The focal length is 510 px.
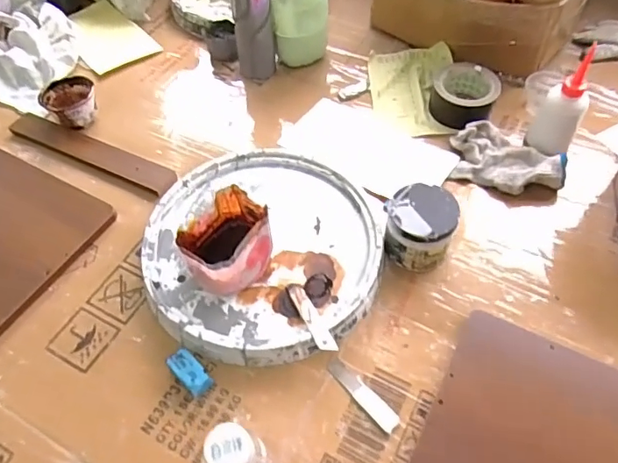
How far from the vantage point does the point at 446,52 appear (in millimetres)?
831

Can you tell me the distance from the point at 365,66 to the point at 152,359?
567 millimetres

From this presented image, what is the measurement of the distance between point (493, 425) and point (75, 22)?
3.011 feet

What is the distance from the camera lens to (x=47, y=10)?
0.880 metres

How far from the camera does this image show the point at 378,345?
57.9cm

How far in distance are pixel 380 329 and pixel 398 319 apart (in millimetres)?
25

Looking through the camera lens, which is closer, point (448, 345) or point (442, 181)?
point (448, 345)

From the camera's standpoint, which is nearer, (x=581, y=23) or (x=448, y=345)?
(x=448, y=345)

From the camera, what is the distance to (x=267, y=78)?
0.826 meters

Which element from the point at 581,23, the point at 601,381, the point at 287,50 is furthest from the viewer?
the point at 581,23

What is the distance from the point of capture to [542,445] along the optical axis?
1.718ft

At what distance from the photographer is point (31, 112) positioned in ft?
2.556

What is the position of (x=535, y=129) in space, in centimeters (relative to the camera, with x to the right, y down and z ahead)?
(32.3, -14.6, 72.7)

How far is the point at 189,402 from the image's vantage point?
547mm

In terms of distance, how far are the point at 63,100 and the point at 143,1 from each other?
0.867 ft

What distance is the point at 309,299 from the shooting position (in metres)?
0.585

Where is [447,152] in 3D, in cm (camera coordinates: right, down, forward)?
(20.2, -11.6, 74.2)

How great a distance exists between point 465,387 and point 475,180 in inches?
11.69

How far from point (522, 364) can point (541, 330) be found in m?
0.050

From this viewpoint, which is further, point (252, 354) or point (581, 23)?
point (581, 23)

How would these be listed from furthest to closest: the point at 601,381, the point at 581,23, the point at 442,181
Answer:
the point at 581,23
the point at 442,181
the point at 601,381

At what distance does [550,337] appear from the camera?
57.1 centimetres

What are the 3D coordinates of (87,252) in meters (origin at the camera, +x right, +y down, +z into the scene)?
(-0.287, 0.027, 0.654)
